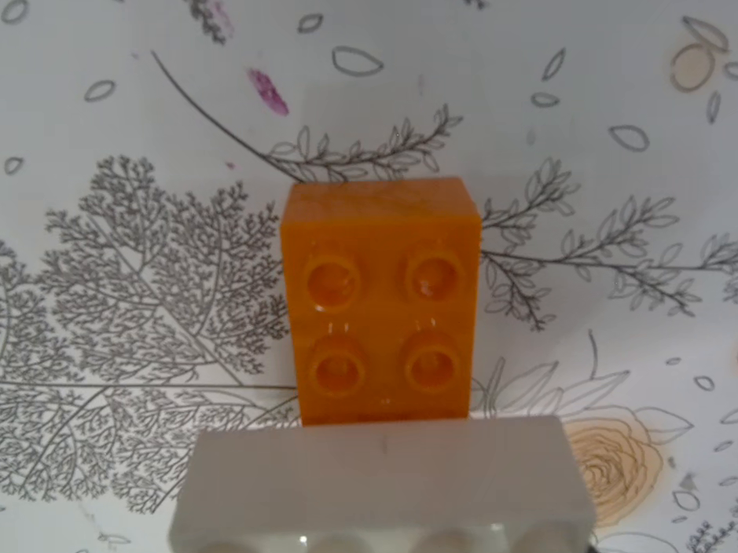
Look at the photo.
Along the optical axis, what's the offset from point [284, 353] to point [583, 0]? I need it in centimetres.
-2.8
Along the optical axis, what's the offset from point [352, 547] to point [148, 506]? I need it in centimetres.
5.8
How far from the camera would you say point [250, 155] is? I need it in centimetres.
9.5
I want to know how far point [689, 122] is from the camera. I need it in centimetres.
9.5
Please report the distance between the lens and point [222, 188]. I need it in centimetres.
9.7
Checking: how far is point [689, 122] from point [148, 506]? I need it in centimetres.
14.3
